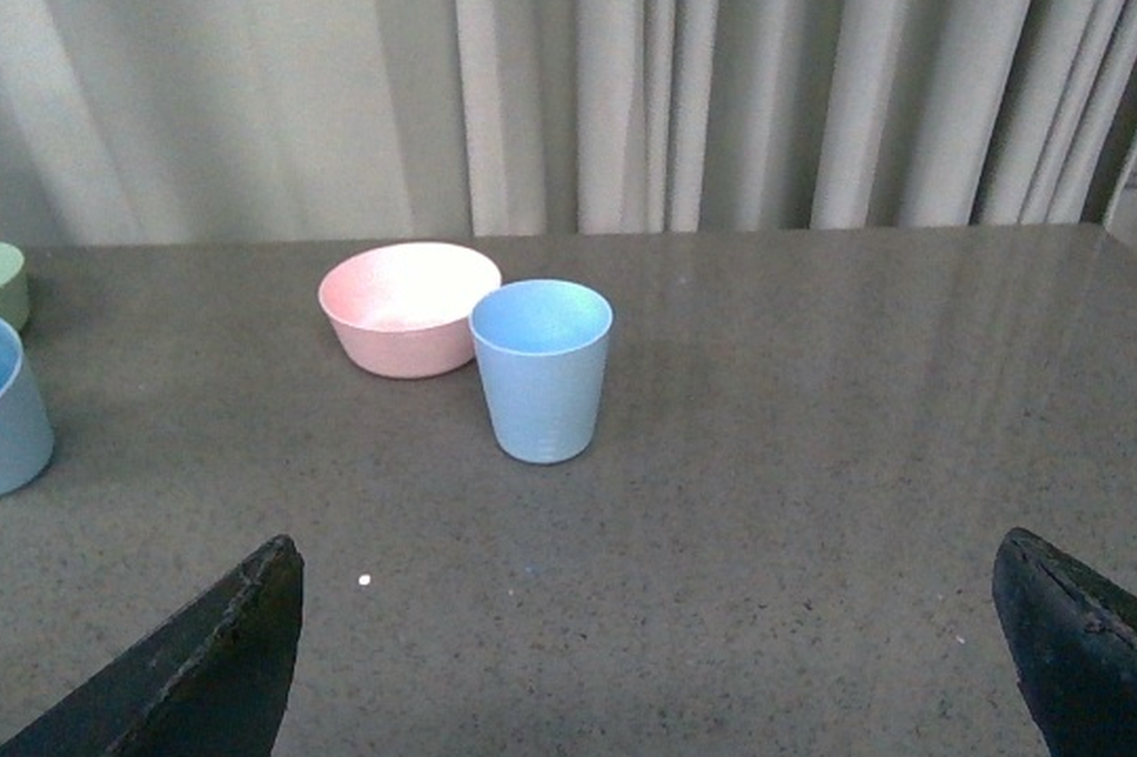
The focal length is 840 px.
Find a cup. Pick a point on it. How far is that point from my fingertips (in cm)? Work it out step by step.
Where the fingertips would meet: pixel (642, 555), depth ≈ 10.0 cm
Cup: pixel (541, 331), depth ≈ 48.9 cm
Forward = object depth − fingertip depth = 48.9 − 10.0 = 38.9 cm
Right of the fingertips ≈ -2.9 cm
Down from the fingertips ≈ -4.4 cm
Total distance = √(forward² + right² + down²) = √(38.9² + (-2.9)² + (-4.4)²) = 39.3 cm
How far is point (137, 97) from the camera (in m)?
0.656
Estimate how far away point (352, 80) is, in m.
0.654
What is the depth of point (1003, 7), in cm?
62.0
